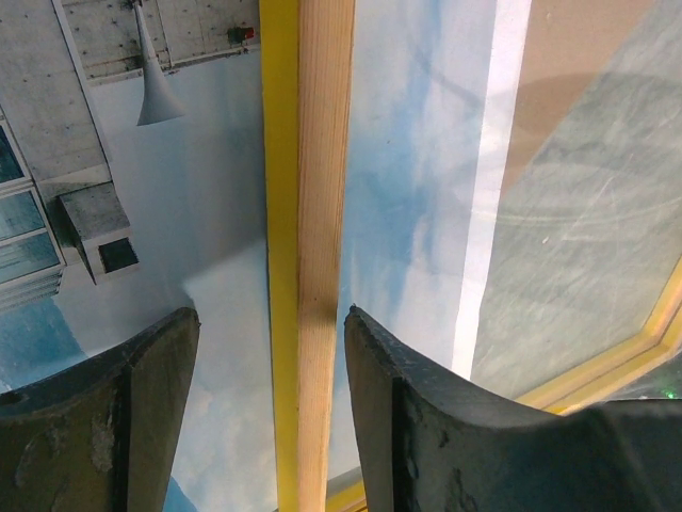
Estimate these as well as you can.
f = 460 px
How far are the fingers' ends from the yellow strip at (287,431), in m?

My estimate: 0.065 meters.

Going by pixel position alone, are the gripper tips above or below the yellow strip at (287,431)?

In the frame, the gripper tips are above the yellow strip at (287,431).

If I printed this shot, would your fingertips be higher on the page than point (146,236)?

No.

